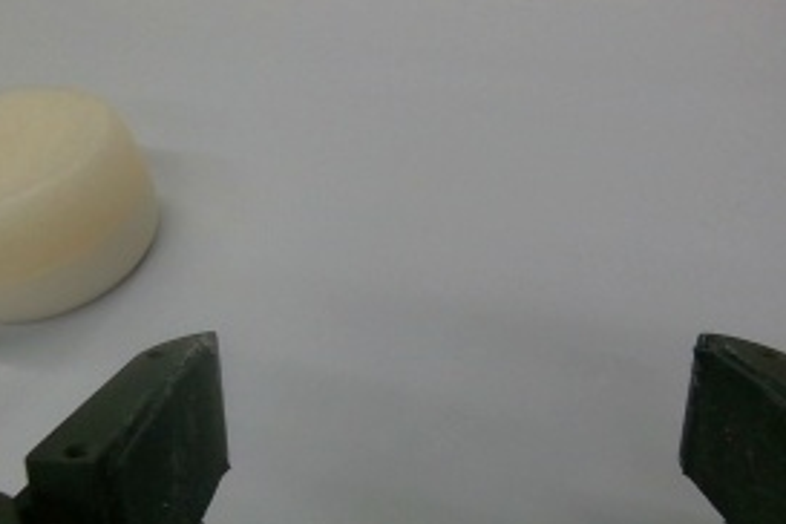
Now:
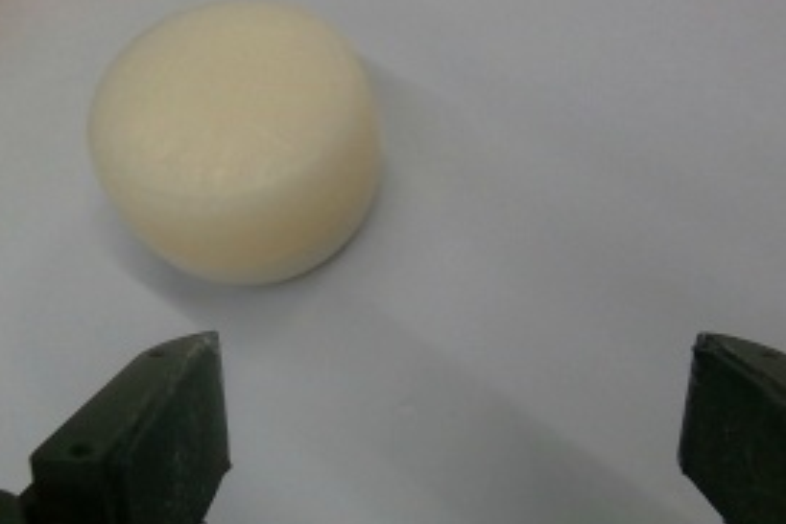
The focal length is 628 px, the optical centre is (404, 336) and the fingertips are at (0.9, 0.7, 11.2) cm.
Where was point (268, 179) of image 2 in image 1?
[45, 187]
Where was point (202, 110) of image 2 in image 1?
out of view
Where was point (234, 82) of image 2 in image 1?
[10, 134]
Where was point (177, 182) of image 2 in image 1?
out of view
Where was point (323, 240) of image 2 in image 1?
[109, 249]
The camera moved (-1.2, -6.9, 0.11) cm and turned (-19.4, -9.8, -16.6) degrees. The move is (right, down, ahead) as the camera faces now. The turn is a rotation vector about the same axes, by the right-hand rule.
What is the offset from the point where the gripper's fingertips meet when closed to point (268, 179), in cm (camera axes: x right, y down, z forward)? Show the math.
In image 1: (45, 187)
Lens distortion: small
Corrected for the turn = (45, 187) rotated by (19.4, 9.8, 16.6) degrees = (220, -140)
Shift in y = -140 − 179 = -319 px
Pixels from centre = -140 − 336 = -476 px
Depth = (focal length × move down − pixels from centre × move ahead) / shift = (628 × (-6.9) − (-476) × 0.11) / (-319) = (-4333.2 − (-52.36)) / (-319) = -4280.84 / (-319) = 13.4 cm
Right of the camera = (x − centre x) × depth / focal length = (268 − 404) × 13.4 / 628 = -2.9 cm
Down from the camera = (y − centre y) × depth / focal length = (179 − 336) × 13.4 / 628 = -3.4 cm
Offset = (right, down, depth) − fingertips = (-2.9, -3.4, 13.4) − (0.9, 0.7, 11.2) = (-3.8, -4.1, 2.2) cm
Would closing now pinch that exact spot? no
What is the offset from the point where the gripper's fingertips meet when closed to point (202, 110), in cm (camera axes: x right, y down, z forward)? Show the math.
In image 1: out of view, so can't triangulate
Estimated depth ≈ 13.5 cm
Right of the camera = (x − centre x) × depth / focal length = (202 − 404) × 13.5 / 628 = -4.3 cm
Down from the camera = (y − centre y) × depth / focal length = (110 − 336) × 13.5 / 628 = -4.9 cm
Offset = (right, down, depth) − fingertips = (-4.3, -4.9, 13.5) − (0.9, 0.7, 11.2) = (-5.2, -5.6, 2.3) cm
Would closing now pinch that exact spot? no
